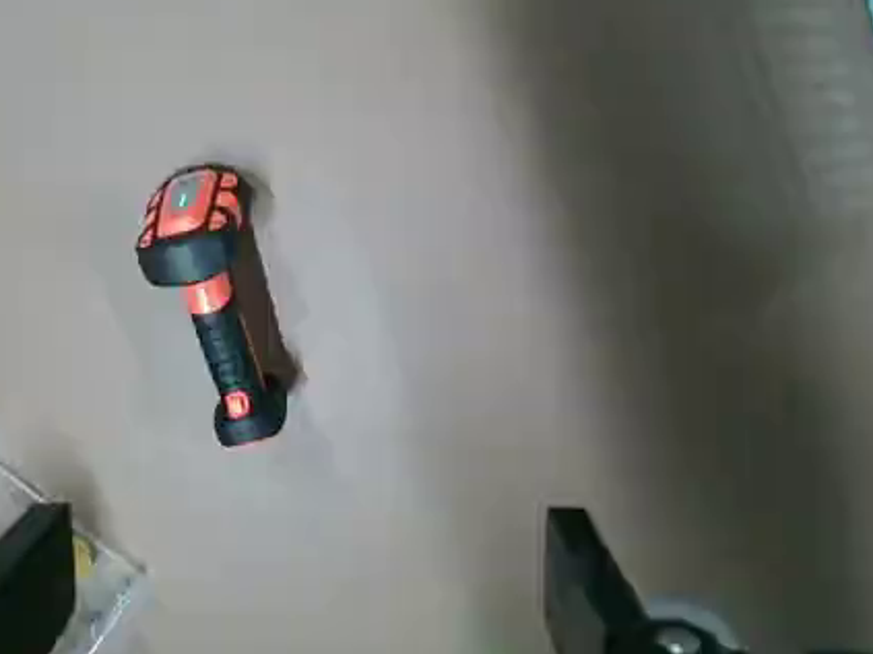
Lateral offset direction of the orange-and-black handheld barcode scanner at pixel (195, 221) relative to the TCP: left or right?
left
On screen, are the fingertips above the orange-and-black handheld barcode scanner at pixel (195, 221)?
no
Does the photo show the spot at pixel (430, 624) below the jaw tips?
yes
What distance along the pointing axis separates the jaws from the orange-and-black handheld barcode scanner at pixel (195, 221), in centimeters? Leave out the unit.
37.6
